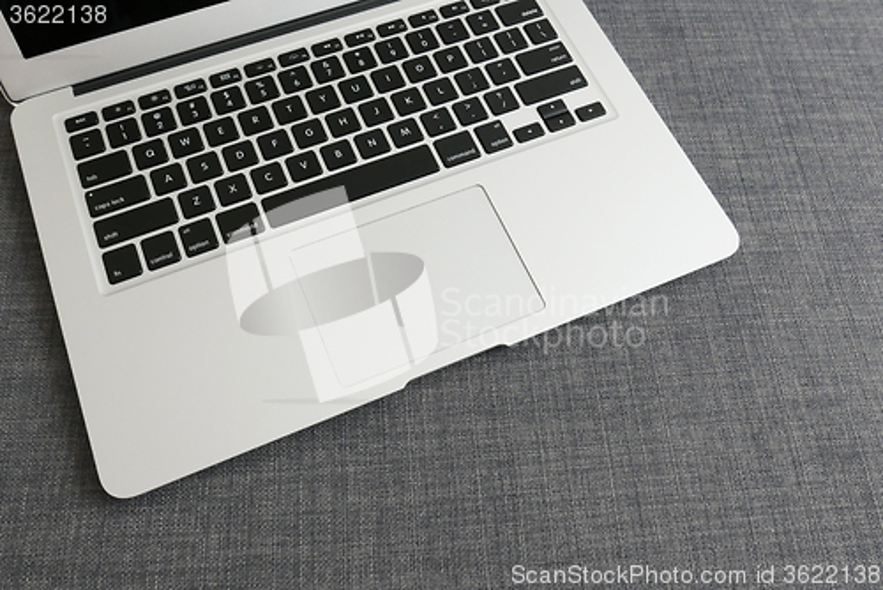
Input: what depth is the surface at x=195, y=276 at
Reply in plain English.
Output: I'd estimate 20.8 inches.
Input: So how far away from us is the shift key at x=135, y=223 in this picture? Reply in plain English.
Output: Estimated at 21.2 inches.
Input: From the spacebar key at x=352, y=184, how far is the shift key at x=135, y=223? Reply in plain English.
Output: The distance is about 4.3 inches.
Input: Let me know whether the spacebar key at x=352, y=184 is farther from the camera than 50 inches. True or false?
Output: false
